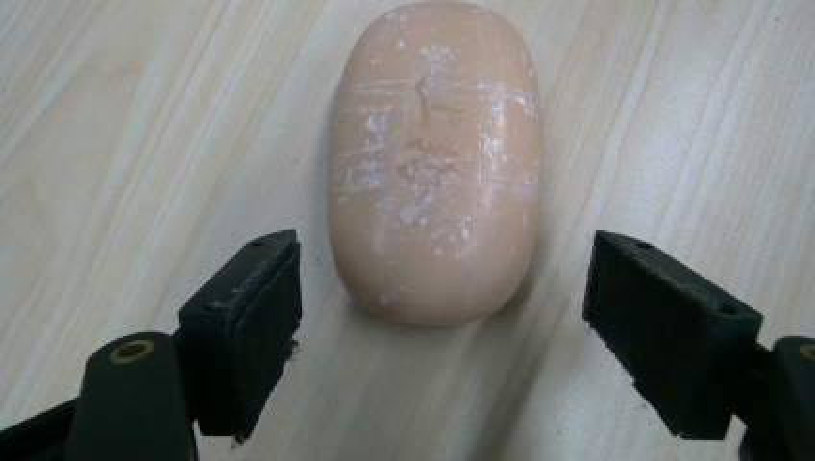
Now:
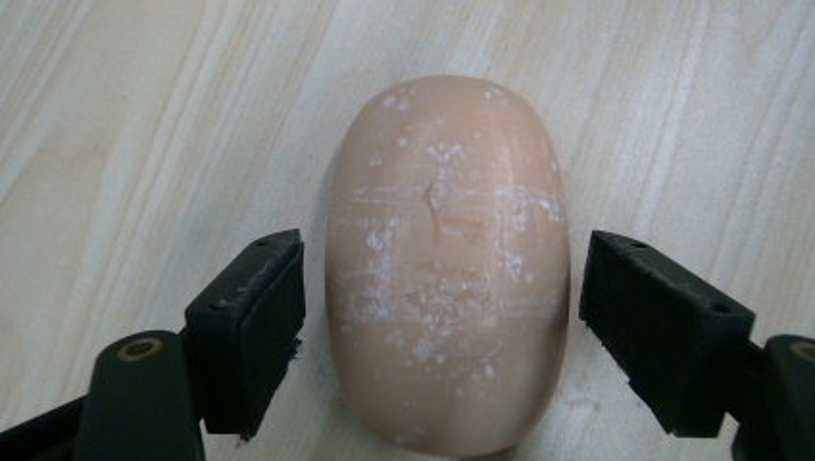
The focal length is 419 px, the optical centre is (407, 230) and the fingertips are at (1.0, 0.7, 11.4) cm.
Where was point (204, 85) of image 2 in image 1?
[232, 16]
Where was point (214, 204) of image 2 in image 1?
[233, 116]
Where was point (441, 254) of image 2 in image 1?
[428, 134]
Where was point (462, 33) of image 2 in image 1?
out of view
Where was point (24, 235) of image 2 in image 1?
[63, 137]
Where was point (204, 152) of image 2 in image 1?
[228, 72]
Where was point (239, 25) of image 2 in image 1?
out of view
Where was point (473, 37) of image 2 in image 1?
out of view
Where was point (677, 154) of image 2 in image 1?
[647, 87]
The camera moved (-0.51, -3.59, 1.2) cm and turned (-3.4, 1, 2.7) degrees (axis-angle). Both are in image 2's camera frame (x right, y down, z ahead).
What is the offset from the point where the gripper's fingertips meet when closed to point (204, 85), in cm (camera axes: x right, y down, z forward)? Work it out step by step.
Match in image 1: (232, 16)
Lens distortion: small
Without the rotation = (232, 16) rotated by (3.4, -1, -2.7) degrees = (207, -9)
Parallax in y = -9 - 85 = -94 px
Pixels from centre = -9 - 230 = -239 px
Depth = (focal length * move down - pixels from centre * move ahead) / parallax = (419 * (-3.59) - (-239) * 1.2) / (-94) = (-1504.21 - (-286.8)) / (-94) = -1217.41 / (-94) = 13.0 cm
Right of the camera = (x - centre x) * depth / focal length = (204 - 407) * 13.0 / 419 = -6.3 cm
Down from the camera = (y - centre y) * depth / focal length = (85 - 230) * 13.0 / 419 = -4.5 cm
Offset = (right, down, depth) - fingertips = (-6.3, -4.5, 13.0) - (1.0, 0.7, 11.4) = (-7.3, -5.2, 1.6) cm
Between the fingers? no
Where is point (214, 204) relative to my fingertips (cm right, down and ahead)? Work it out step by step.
Match in image 1: (233, 116)
Lens distortion: small
Without the rotation = (233, 116) rotated by (3.4, -1, -2.7) degrees = (215, 97)
Parallax in y = 97 - 204 = -107 px
Pixels from centre = 97 - 230 = -133 px
Depth = (focal length * move down - pixels from centre * move ahead) / parallax = (419 * (-3.59) - (-133) * 1.2) / (-107) = (-1504.21 - (-159.6)) / (-107) = -1344.61 / (-107) = 12.6 cm
Right of the camera = (x - centre x) * depth / focal length = (214 - 407) * 12.6 / 419 = -5.8 cm
Down from the camera = (y - centre y) * depth / focal length = (204 - 230) * 12.6 / 419 = -0.8 cm
Offset = (right, down, depth) - fingertips = (-5.8, -0.8, 12.6) - (1.0, 0.7, 11.4) = (-6.8, -1.5, 1.2) cm
Between the fingers? no
